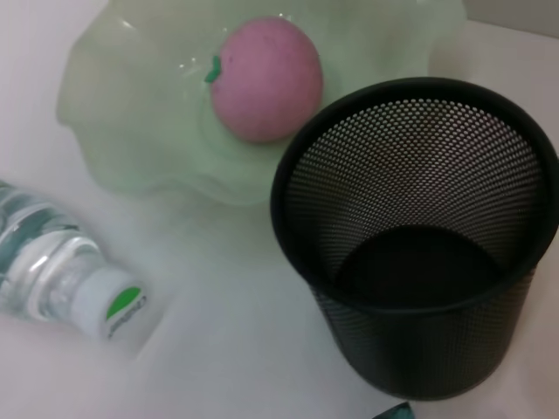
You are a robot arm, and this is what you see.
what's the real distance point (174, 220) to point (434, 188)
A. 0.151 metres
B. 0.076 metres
A
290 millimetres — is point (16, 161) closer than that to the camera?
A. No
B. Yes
A
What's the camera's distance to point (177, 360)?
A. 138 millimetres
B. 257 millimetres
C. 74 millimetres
B
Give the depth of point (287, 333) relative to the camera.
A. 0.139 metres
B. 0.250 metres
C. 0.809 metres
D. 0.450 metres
B
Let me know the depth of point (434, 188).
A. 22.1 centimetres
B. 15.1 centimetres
A
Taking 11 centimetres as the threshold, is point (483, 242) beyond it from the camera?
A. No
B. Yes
B
